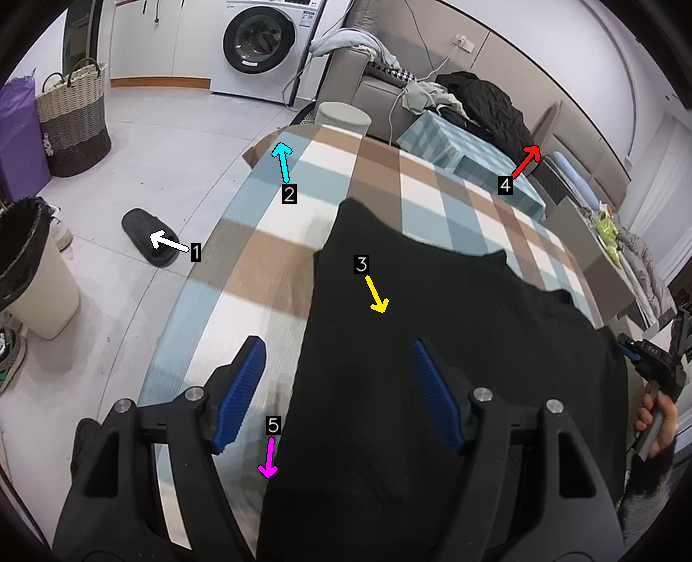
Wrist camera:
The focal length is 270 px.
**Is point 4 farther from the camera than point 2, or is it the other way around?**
point 4

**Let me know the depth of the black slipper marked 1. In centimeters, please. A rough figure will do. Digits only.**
61

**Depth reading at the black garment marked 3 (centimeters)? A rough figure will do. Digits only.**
18

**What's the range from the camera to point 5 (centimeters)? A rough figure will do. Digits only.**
11

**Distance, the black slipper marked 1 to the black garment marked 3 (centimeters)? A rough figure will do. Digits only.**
70

